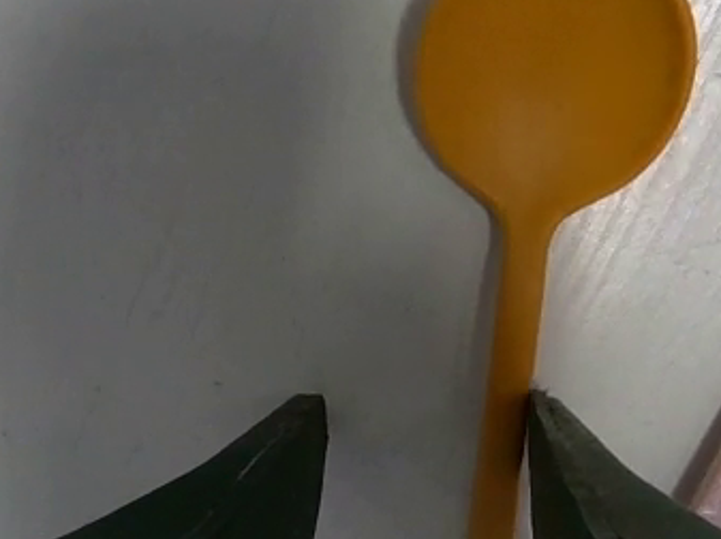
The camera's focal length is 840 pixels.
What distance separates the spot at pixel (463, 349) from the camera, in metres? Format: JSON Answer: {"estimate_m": 0.15}
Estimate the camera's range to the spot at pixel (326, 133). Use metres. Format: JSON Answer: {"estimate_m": 0.14}
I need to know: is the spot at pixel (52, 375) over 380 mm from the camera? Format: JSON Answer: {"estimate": false}
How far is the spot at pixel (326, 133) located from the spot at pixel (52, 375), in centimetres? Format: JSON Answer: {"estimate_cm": 6}
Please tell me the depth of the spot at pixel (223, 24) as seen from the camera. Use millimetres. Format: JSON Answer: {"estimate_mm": 135}
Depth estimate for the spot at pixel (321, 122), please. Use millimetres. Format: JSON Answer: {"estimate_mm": 138}
